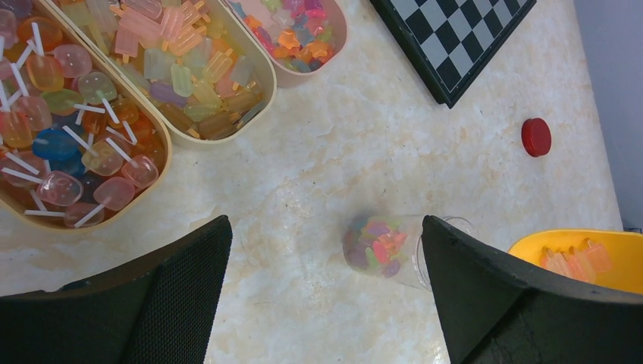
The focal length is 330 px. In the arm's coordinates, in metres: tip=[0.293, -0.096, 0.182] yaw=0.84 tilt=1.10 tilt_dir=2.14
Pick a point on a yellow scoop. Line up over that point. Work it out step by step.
Yellow scoop: at (623, 243)
Spot straight below the gripper: (240, 231)
Offset right in the image ~ 0.242 m
Offset up in the image ~ -0.010 m
Image right, in the arm's axes = (cos(yaw), sin(yaw)) = (cos(0.84), sin(0.84)) = (0.667, 0.745)
Image up, in the arm's axes = (-sin(yaw), cos(yaw)) = (-0.745, 0.667)
Move = offset right * image right + offset up * image up = 0.242 * (0.667, 0.745) + (-0.010) * (-0.745, 0.667) = (0.169, 0.174) m
Goal = tip + move = (0.293, -0.096) + (0.169, 0.174) = (0.462, 0.078) m
Distance to move = sqrt(0.169**2 + 0.174**2) = 0.243 m
Lined up before the move (within 0.02 m)? 0.243 >= 0.02, so no
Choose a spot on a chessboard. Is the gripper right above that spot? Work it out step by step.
Chessboard: at (452, 33)
Spot straight below the gripper: (240, 231)
Offset right in the image ~ 0.261 m
Offset up in the image ~ 0.261 m
Image right, in the arm's axes = (cos(yaw), sin(yaw)) = (cos(0.84), sin(0.84)) = (0.667, 0.745)
Image up, in the arm's axes = (-sin(yaw), cos(yaw)) = (-0.745, 0.667)
Move = offset right * image right + offset up * image up = 0.261 * (0.667, 0.745) + 0.261 * (-0.745, 0.667) = (-0.020, 0.369) m
Goal = tip + move = (0.293, -0.096) + (-0.020, 0.369) = (0.273, 0.273) m
Distance to move = sqrt((-0.020)**2 + 0.369**2) = 0.370 m
Lined up (within 0.02 m)? 0.370 >= 0.02, so no
